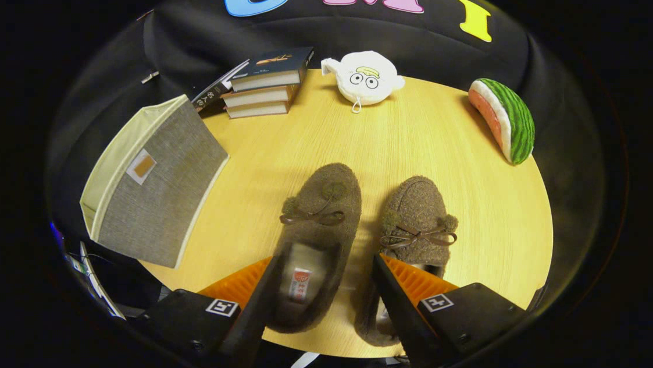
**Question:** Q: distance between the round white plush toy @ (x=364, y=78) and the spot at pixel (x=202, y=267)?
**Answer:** Approximately 50.7 centimeters.

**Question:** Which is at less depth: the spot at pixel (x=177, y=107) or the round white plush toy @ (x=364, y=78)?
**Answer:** The spot at pixel (x=177, y=107).

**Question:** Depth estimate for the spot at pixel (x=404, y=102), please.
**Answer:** Approximately 40.4 centimeters.

